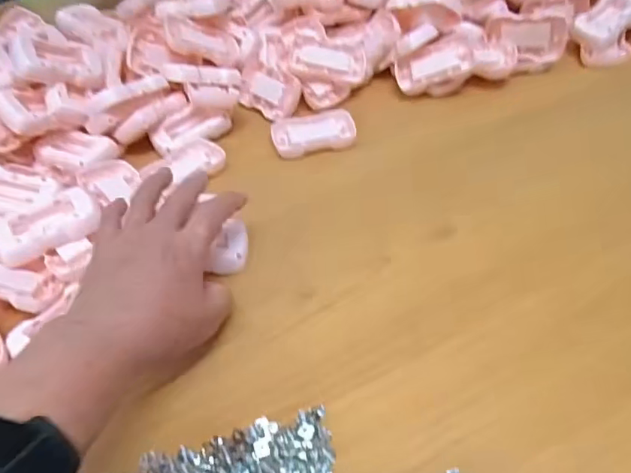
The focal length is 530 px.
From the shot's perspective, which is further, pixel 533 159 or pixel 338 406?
pixel 533 159

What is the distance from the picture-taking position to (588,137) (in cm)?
55.7

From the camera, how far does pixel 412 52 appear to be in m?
0.62

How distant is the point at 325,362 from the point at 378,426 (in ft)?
0.20

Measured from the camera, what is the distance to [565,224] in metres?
0.48

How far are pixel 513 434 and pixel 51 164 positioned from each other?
0.51 m

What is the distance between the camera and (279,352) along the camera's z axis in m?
0.40

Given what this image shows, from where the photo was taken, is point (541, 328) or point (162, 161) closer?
point (541, 328)

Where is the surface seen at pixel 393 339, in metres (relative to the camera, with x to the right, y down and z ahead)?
(0.058, 0.078, 0.397)

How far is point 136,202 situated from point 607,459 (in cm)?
36.5

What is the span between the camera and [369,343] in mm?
397

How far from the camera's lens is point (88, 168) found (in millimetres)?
541

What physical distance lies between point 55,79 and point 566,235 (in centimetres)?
53.3

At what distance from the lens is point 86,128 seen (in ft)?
1.90

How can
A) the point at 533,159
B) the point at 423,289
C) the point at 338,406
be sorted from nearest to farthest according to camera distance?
the point at 338,406 → the point at 423,289 → the point at 533,159

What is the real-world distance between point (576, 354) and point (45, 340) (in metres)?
0.35

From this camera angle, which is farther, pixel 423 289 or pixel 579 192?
pixel 579 192

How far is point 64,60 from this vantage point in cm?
57.1

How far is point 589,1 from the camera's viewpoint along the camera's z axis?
670mm

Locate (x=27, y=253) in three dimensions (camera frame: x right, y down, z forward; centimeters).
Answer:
(-24.0, 1.4, 44.1)

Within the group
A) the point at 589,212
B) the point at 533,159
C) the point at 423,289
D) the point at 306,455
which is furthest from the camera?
the point at 533,159

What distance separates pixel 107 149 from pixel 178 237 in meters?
0.25

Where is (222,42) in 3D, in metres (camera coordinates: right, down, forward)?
(-0.116, -0.242, 0.658)
